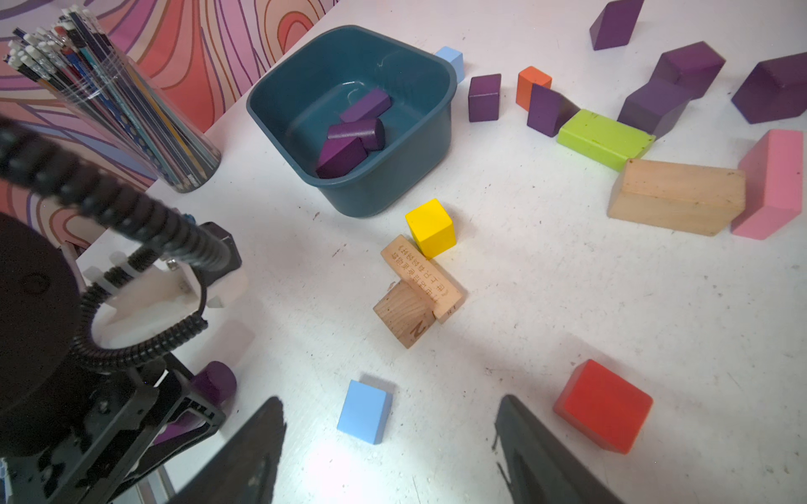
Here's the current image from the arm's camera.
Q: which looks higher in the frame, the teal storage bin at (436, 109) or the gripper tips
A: In the frame, the teal storage bin at (436, 109) appears higher than the gripper tips.
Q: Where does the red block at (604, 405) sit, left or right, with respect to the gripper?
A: Right, I think.
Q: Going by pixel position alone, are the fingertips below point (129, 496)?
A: No.
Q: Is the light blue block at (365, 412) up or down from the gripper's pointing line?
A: Shift down.
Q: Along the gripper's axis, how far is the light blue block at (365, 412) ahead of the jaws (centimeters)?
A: Looks like 6.4 cm.
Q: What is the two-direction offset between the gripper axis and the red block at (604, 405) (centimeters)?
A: Shift 11.0 cm to the right and 4.3 cm down.
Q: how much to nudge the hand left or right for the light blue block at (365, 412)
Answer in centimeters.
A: Approximately 1.8 cm to the left.
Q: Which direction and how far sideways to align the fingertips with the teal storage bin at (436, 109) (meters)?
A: Close to 0.036 m to the right.
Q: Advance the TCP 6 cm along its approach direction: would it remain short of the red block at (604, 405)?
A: No.
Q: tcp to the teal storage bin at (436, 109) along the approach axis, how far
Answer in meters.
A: 0.194 m forward.
